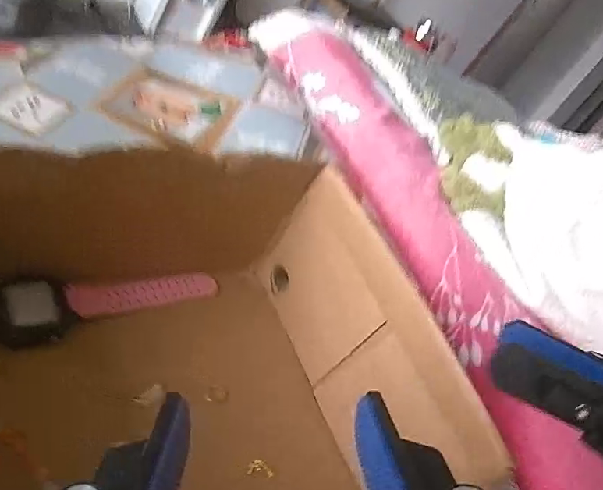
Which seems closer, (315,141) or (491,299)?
(491,299)

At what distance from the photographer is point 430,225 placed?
0.519 meters

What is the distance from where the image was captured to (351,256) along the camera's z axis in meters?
0.293

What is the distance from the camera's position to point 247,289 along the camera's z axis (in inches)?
13.92

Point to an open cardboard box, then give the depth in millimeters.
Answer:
[64,205], 228 millimeters

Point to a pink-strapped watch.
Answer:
(33, 310)

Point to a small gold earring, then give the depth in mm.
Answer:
[260,468], 263 mm

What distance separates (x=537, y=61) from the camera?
283.8cm

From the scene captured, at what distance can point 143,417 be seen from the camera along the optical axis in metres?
0.247

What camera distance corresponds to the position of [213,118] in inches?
19.31

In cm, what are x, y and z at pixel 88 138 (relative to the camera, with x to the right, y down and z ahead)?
(-18.3, -9.6, 38.2)

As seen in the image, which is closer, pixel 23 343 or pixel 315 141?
pixel 23 343

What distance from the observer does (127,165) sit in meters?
0.232

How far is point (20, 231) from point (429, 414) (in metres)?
0.244

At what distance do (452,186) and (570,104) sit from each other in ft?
10.949

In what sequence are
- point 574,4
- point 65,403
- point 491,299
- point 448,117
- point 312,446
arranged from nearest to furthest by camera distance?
point 65,403 < point 312,446 < point 491,299 < point 448,117 < point 574,4

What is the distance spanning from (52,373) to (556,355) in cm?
25.0

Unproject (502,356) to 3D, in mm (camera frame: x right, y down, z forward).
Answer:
(74, 39, 162)

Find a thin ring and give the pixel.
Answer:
(218, 394)

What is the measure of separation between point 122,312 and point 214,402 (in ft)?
0.265

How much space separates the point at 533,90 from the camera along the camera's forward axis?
3.061 m
